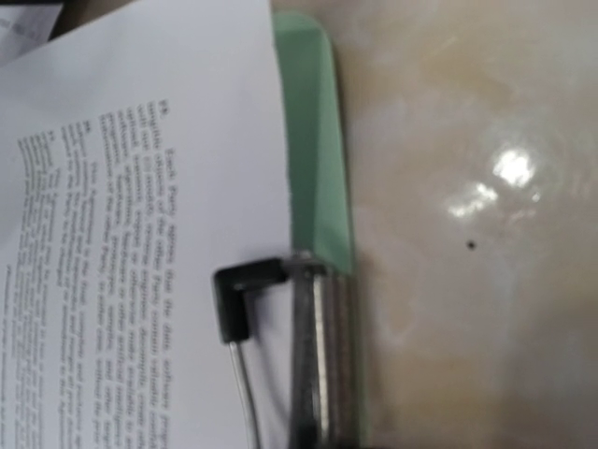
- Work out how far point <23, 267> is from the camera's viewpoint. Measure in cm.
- About 15.3 cm from the camera.
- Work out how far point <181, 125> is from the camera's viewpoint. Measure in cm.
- About 12.8 cm from the camera.
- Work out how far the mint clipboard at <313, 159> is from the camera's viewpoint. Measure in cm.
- About 10.9 cm from the camera.
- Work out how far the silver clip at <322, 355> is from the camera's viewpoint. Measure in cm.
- About 9.3 cm from the camera.
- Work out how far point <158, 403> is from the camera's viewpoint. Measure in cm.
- About 11.7 cm from the camera.
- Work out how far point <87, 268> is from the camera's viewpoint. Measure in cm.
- About 13.7 cm from the camera.
